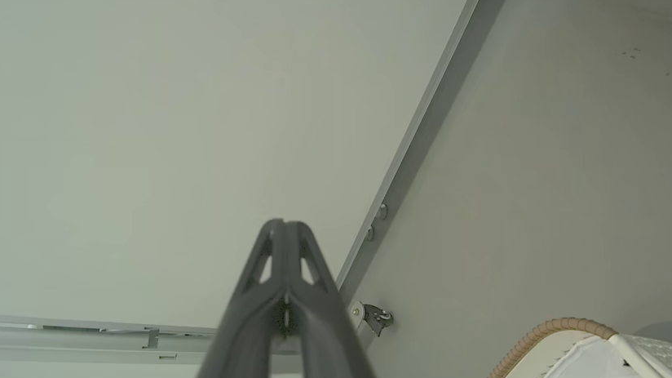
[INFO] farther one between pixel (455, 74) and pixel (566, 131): pixel (455, 74)
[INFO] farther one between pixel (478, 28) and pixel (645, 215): pixel (478, 28)
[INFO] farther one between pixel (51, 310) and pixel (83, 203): pixel (51, 310)
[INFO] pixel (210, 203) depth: 75 cm
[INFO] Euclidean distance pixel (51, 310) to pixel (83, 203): 30 cm
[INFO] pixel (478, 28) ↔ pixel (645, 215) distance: 43 cm
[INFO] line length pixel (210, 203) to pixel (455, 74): 53 cm
